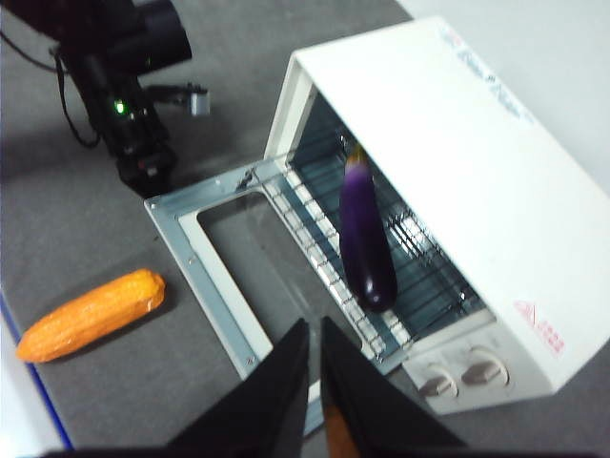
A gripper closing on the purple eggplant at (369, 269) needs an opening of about 45 mm.
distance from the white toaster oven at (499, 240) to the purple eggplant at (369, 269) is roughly 121 mm
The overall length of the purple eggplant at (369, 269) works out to 166 mm.
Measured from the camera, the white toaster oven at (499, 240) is 360 mm away.
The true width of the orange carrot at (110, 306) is 42 mm.
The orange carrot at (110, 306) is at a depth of 408 mm.
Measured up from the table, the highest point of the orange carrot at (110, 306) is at 43 mm.
